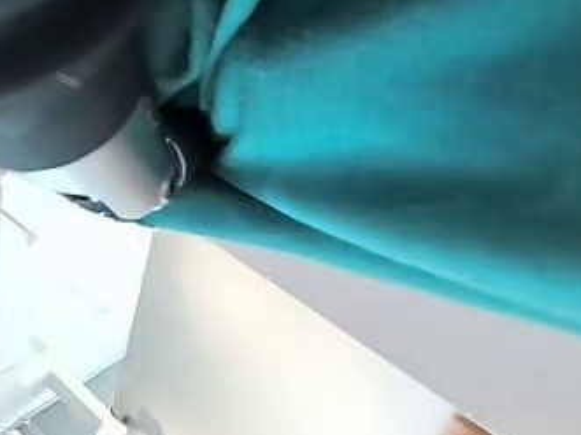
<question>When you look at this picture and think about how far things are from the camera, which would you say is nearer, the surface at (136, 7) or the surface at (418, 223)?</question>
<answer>the surface at (136, 7)</answer>
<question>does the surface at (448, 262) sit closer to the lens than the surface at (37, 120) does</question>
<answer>nope</answer>
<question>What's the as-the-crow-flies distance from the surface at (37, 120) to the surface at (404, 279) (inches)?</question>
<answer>2.9 inches</answer>
